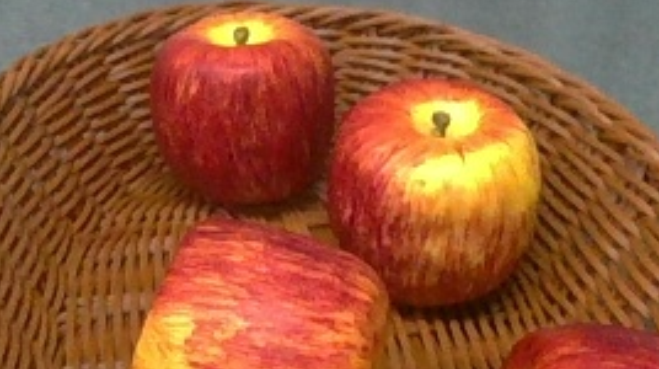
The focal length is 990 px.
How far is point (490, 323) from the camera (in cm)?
32.7
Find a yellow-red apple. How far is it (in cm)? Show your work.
Location: (434, 168)
Edges: (434, 79), (434, 303)
Size in pixels = 303 - 79 = 224 px
Real size ~ 7.4 cm
Distance = focal length * real size / size in pixels = 990 * 7.4 / 224 = 32.7 cm
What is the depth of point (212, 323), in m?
0.225
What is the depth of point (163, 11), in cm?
41.6
